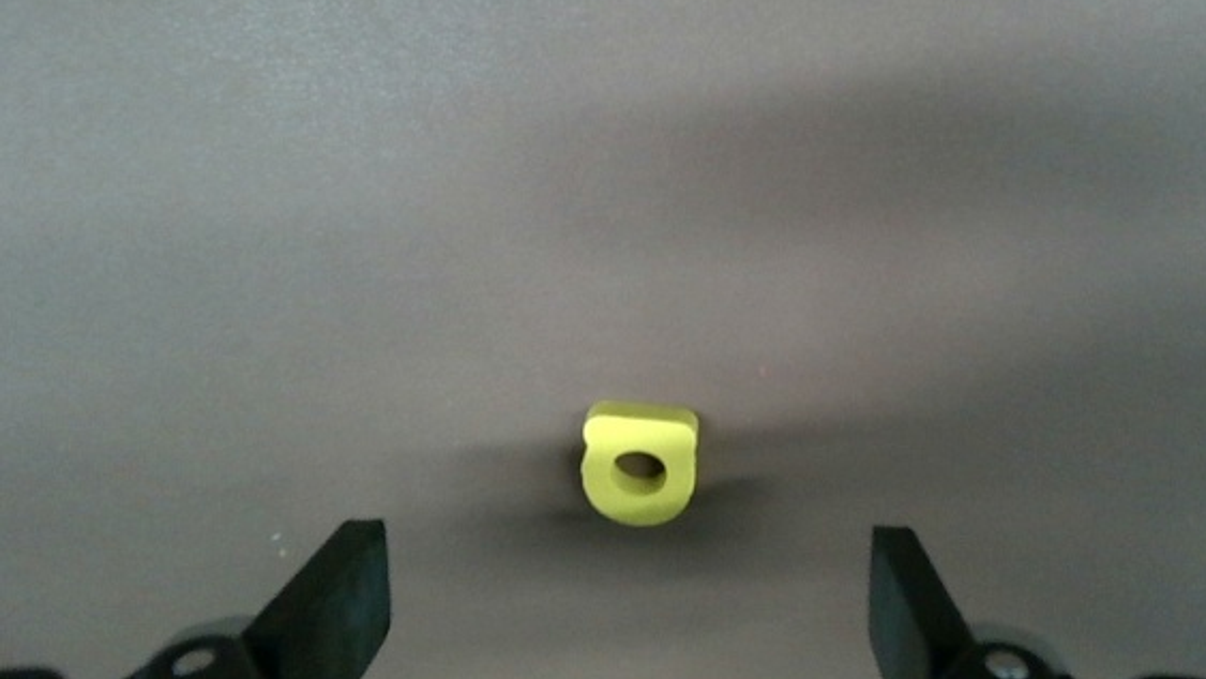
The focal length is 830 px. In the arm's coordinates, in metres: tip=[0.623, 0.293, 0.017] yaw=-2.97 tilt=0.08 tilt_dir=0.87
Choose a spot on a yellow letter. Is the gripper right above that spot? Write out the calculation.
Yellow letter: pixel (639, 465)
Where the gripper would land: (644, 508)
Gap right in the image ≈ -0.002 m
Gap up in the image ≈ 0.007 m
Image right, in the arm's axes = (cos(yaw), sin(yaw)) = (cos(-2.97), sin(-2.97)) = (-0.985, -0.171)
Image up, in the arm's axes = (-sin(yaw), cos(yaw)) = (0.171, -0.985)
Move = gap right × image right + gap up × image up = -0.002 × (-0.985, -0.171) + 0.007 × (0.171, -0.985) = (0.003, -0.007) m
Target = tip + move = (0.623, 0.293) + (0.003, -0.007) = (0.626, 0.286) m
Distance to move = √(0.003² + (-0.007)²) = 0.008 m
Lined up (within 0.02 m)? 0.008 < 0.02, so yes
